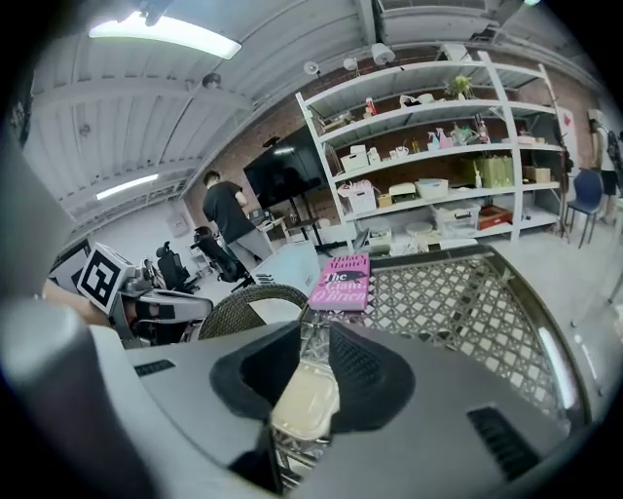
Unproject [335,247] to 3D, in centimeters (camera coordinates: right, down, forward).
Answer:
(33.5, -5.3, 235.1)

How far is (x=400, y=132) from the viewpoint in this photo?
1320 millimetres

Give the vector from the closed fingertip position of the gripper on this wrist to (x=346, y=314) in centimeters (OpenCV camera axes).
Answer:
(8.9, 11.4, 25.5)

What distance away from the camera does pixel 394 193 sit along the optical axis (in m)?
1.231

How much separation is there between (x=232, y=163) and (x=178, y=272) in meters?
2.641

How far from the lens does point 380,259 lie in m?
0.503

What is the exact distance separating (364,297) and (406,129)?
204.7cm

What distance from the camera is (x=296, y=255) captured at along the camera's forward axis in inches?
56.18

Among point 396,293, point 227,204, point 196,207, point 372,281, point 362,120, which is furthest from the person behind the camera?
point 196,207

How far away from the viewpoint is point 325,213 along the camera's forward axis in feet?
7.328

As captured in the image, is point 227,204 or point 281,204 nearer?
point 227,204

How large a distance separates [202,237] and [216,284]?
1.783 m

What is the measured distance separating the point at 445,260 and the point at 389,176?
165.1cm

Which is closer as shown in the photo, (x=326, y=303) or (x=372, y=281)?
(x=326, y=303)

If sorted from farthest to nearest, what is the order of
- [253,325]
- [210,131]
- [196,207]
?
[196,207] > [210,131] > [253,325]

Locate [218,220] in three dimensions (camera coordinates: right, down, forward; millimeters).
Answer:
(-1005, -310, 1365)

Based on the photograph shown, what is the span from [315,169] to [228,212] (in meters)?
1.069

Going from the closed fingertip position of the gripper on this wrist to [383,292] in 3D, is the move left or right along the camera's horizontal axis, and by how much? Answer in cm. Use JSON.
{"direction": "right", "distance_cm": 19.8}

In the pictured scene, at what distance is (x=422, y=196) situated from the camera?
1.153 meters

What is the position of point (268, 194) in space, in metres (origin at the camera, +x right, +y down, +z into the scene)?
(-0.654, -0.788, 1.947)

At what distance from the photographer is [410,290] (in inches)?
13.60

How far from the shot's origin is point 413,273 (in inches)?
15.49

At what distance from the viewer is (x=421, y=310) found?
28.0 centimetres

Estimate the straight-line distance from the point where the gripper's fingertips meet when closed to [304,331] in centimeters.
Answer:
28.2

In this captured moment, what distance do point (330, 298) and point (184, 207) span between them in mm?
5439

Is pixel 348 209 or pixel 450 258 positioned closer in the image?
pixel 450 258

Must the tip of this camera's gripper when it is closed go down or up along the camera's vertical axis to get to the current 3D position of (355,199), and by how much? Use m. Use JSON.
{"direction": "up", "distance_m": 0.537}
